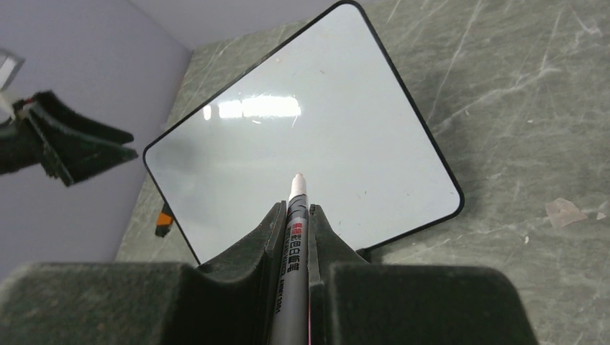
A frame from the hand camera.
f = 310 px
The nearer to the camera, of point (360, 72) and point (247, 147), is point (360, 72).
Relative to the camera, point (214, 144) sits at a depth of 46.8 cm.
From the look of it, point (305, 102) is 42.0 cm from the camera.
From where the picture was taken, point (412, 132) is about 37.9 cm away.
Point (247, 147) and point (357, 22) are 22.0 cm apart.
The depth of point (237, 233) is 48.5 cm.
